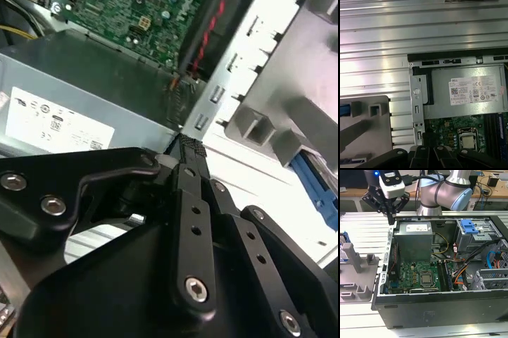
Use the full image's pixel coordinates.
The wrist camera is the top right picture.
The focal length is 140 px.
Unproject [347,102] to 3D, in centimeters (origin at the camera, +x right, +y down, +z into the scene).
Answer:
(-18.5, 4.5, 32.8)

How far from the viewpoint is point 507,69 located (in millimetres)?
315

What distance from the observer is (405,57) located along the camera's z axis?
14.93 inches

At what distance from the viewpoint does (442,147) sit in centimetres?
12.0

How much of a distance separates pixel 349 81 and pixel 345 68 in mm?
37

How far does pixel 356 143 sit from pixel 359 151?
2.5 cm

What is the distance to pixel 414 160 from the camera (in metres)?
0.094

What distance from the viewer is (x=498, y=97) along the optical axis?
0.738 feet

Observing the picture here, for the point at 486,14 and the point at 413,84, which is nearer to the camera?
the point at 413,84

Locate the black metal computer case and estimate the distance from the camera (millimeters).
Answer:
(466, 57), 215 millimeters

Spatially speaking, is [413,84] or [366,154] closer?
[413,84]

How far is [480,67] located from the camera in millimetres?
225

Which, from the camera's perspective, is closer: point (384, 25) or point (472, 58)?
point (472, 58)

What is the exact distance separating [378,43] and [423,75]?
0.232 meters

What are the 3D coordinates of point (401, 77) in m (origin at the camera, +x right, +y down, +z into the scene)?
(-0.061, -0.017, 0.376)

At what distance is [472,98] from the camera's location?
223mm

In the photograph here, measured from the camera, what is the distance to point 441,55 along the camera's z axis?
0.211 m

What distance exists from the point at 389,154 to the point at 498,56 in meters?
0.206
